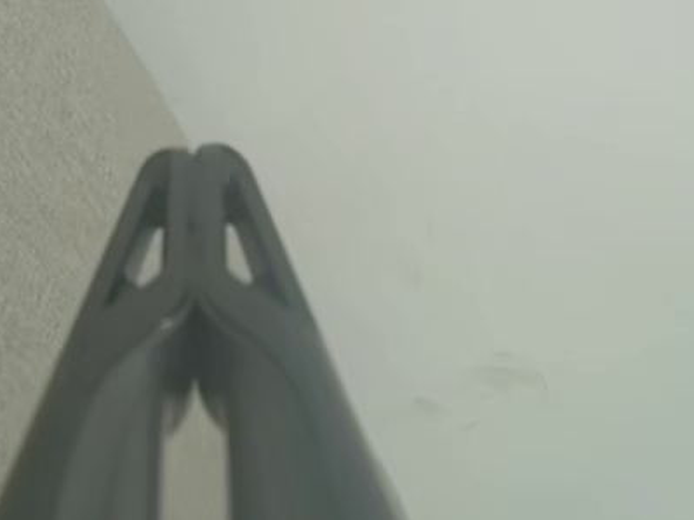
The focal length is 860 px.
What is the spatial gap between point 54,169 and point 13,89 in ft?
0.108

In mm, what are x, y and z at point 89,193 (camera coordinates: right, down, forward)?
(-99, -25, 321)

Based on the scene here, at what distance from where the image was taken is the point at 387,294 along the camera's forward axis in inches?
33.69

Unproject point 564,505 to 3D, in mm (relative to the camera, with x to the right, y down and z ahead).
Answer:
(254, 285, 1118)

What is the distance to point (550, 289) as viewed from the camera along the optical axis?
0.861 meters

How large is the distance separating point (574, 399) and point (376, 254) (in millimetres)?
303

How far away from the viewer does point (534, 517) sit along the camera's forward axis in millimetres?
1134

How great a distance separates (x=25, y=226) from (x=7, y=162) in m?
0.022

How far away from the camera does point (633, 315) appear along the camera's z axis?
89.3 centimetres

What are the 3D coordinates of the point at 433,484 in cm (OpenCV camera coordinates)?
(9.8, 25.7, 107.9)

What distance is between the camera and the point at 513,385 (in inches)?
37.74

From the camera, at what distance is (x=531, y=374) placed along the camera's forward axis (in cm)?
94.8

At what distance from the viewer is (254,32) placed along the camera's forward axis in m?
0.646

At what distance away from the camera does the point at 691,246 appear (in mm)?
830

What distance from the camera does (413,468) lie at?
1.057 meters

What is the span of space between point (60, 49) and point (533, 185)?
0.521m

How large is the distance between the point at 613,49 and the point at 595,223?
0.181 metres
